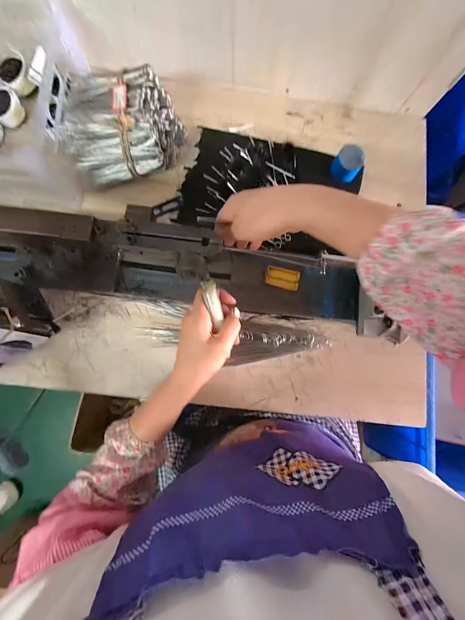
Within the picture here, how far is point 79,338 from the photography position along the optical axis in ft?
1.38

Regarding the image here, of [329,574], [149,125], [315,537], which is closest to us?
[329,574]

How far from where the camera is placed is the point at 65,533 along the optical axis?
23.8 cm

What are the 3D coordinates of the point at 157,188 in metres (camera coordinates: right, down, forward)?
(-0.137, -0.222, 0.464)

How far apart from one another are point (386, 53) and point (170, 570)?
70.6cm

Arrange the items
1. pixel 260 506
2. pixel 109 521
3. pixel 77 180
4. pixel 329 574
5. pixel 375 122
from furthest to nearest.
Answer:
pixel 375 122, pixel 77 180, pixel 109 521, pixel 260 506, pixel 329 574

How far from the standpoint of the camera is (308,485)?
221mm

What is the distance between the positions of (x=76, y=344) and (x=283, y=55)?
60.8cm

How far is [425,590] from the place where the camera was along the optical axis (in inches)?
5.51

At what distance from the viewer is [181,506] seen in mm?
214

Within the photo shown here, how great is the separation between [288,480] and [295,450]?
4.3cm

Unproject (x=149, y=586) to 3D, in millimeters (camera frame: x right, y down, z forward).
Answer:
(-54, 181, 164)

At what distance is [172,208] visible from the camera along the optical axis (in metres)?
0.44

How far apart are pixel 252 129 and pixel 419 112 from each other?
13.15 inches

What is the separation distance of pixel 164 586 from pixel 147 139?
0.51 metres

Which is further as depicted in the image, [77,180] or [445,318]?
[77,180]

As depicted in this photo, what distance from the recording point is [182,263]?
0.28m

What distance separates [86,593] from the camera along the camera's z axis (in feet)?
0.59

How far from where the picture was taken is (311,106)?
1.643 ft

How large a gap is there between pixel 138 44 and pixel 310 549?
2.267 feet

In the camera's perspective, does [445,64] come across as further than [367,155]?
No

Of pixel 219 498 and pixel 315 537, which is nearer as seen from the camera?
pixel 315 537

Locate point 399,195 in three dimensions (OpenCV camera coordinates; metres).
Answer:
(0.332, -0.226, 0.502)
